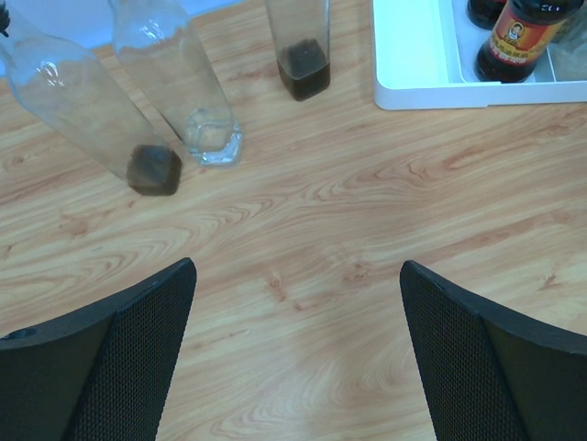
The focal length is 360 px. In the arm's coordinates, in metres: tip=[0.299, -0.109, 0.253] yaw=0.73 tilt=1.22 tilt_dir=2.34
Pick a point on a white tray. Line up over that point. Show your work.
White tray: pixel (426, 40)
Going straight down, the gripper lands at: (324, 324)
Gap right in the picture ≈ 0.144 m
Gap up in the picture ≈ 0.356 m
Picture right, in the arm's axes = (cos(yaw), sin(yaw)) = (cos(0.73), sin(0.73)) = (0.745, 0.667)
Picture up, in the arm's axes = (-sin(yaw), cos(yaw)) = (-0.667, 0.745)
Move = gap right · picture right + gap up · picture up = 0.144 · (0.745, 0.667) + 0.356 · (-0.667, 0.745) = (-0.130, 0.361) m
New position = tip + move = (0.299, -0.109) + (-0.130, 0.361) = (0.169, 0.252) m
Length of the move = √((-0.130)² + 0.361²) = 0.384 m
Lined up before the move (within 0.02 m)? 0.384 ≥ 0.02, so no
